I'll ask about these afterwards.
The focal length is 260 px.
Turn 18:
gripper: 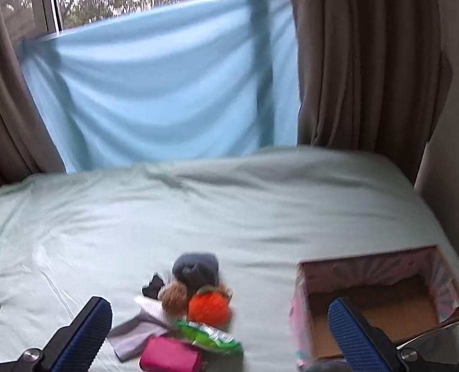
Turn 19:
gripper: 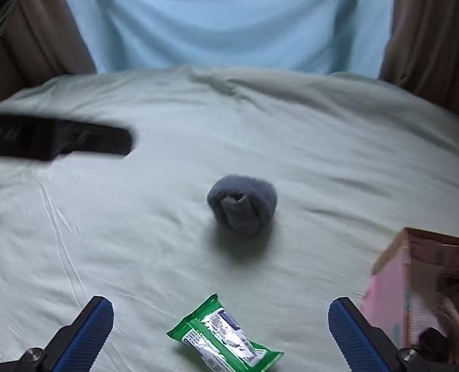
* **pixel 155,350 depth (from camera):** 24.9 centimetres.
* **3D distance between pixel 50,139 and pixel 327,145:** 46.0 centimetres.
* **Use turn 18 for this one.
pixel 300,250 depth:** 54.7 centimetres.
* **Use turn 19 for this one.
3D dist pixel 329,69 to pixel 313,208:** 70.8 centimetres.
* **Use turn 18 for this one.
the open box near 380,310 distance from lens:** 38.9 centimetres.
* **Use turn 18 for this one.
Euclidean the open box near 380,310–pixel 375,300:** 2.2 centimetres.
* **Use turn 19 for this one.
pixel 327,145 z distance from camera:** 46.1 centimetres.
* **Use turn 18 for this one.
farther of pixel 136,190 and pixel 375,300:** Pixel 136,190.
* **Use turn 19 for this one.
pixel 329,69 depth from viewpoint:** 83.5 centimetres.
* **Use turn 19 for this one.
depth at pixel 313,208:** 37.2 centimetres.
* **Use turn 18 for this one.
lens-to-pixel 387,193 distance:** 66.7 centimetres.
